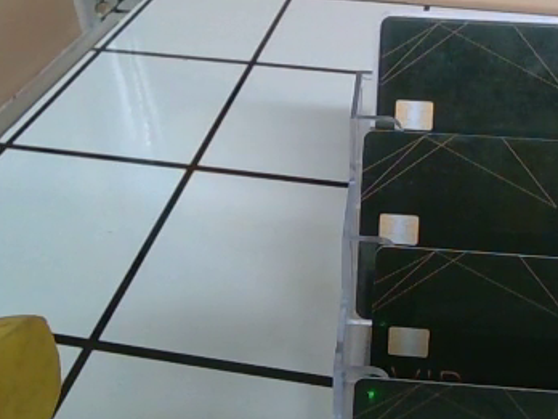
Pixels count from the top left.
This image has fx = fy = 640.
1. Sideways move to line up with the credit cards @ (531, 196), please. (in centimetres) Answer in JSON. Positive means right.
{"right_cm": 4.5}
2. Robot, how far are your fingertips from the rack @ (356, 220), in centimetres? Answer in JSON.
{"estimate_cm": 8.8}
